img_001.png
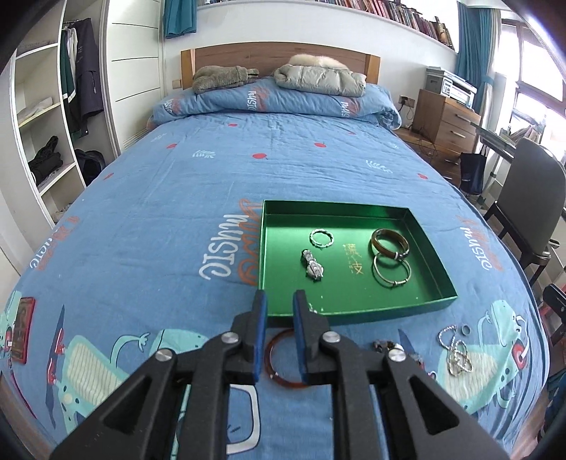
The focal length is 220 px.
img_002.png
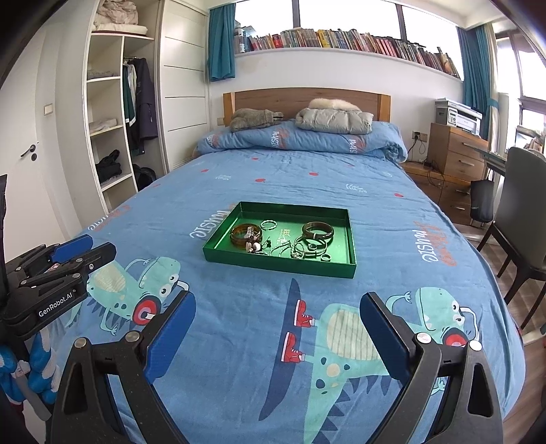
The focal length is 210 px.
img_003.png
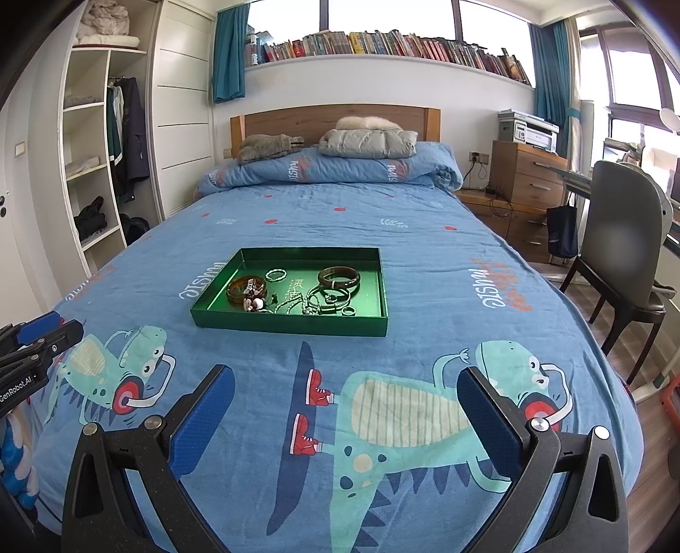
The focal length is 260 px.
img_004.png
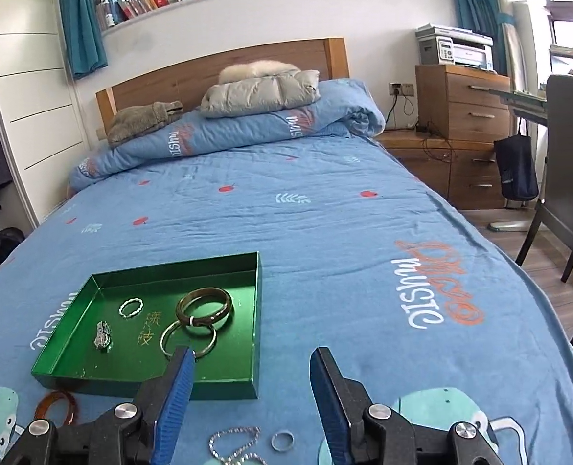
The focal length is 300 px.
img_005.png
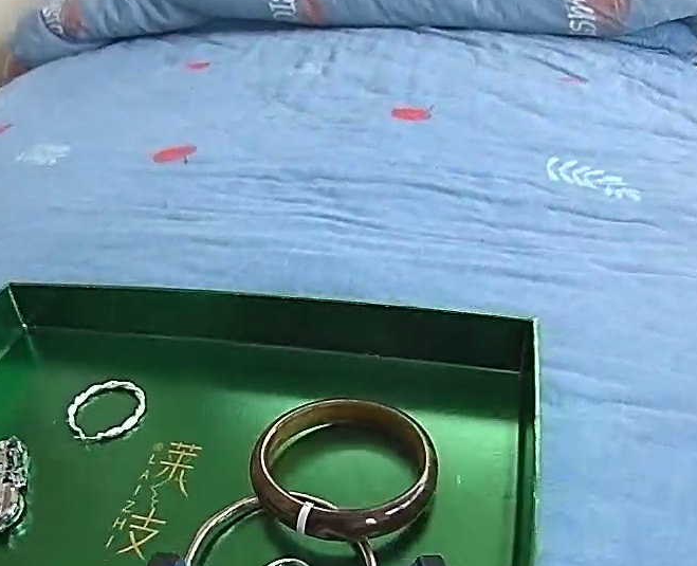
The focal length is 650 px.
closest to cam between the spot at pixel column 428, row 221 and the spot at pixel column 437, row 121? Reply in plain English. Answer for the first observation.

The spot at pixel column 428, row 221 is nearer.

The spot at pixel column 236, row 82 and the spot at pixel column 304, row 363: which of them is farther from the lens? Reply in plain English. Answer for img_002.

the spot at pixel column 236, row 82

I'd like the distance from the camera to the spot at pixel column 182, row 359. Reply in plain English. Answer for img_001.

Roughly 0.068 metres from the viewpoint.

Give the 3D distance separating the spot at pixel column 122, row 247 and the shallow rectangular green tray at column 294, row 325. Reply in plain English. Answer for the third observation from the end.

Just about 1.457 metres.

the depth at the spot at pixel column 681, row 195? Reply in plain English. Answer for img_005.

The camera is 0.525 metres from the spot at pixel column 681, row 195.

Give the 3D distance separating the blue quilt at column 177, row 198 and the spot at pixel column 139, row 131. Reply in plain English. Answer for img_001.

Roughly 1.309 metres in a straight line.

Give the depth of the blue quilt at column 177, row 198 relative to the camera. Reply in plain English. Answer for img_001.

Looks like 0.444 metres.

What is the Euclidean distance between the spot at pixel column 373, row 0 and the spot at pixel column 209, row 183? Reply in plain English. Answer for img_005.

About 0.750 metres.

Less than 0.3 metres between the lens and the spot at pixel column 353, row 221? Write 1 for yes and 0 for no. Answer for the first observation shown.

0

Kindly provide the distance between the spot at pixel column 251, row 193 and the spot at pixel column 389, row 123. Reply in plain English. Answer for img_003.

I get 0.927 metres.

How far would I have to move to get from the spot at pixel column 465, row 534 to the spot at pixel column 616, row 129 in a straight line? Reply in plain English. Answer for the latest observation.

Roughly 0.572 metres.

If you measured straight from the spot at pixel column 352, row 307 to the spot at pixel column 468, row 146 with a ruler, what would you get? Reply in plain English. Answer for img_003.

It's about 1.878 metres.

